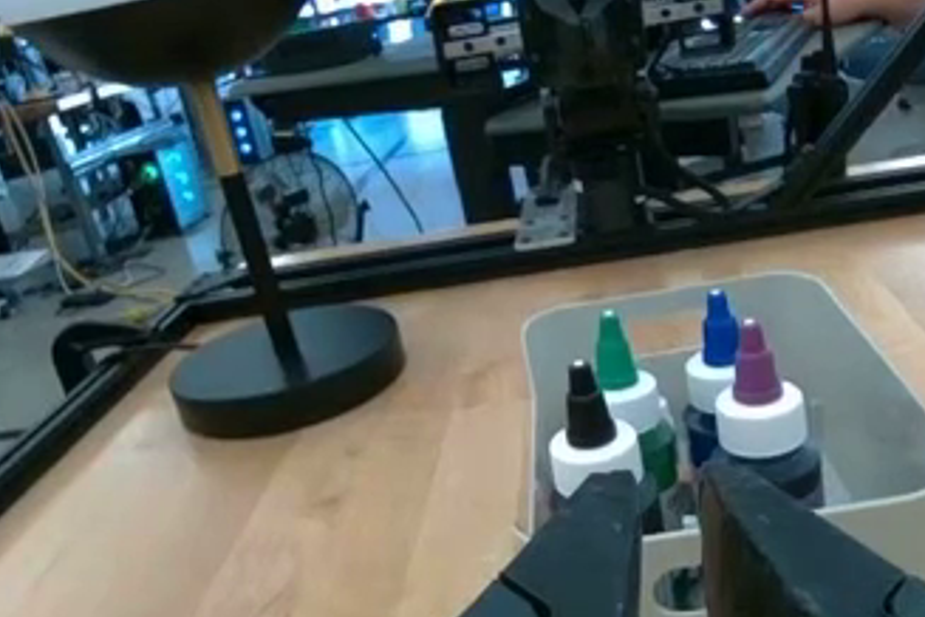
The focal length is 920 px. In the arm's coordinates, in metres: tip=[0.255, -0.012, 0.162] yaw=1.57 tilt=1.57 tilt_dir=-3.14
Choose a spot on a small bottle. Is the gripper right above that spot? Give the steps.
Small bottle: at (765, 428)
Spot straight below the gripper: below the picture
Gap right in the picture ~ 0.036 m
Gap up in the picture ~ 0.158 m
Picture right, in the arm's axes = (cos(yaw), sin(yaw)) = (cos(1.57), sin(1.57)) = (0.001, 1.000)
Picture up, in the arm's axes = (-sin(yaw), cos(yaw)) = (-1.000, 0.001)
Move = gap right * picture right + gap up * picture up = 0.036 * (0.001, 1.000) + 0.158 * (-1.000, 0.001) = (-0.158, 0.036) m
Target = tip + move = (0.255, -0.012) + (-0.158, 0.036) = (0.097, 0.024) m
Distance to move = sqrt((-0.158)**2 + 0.036**2) = 0.162 m
Lined up (within 0.02 m)? 0.162 >= 0.02, so no
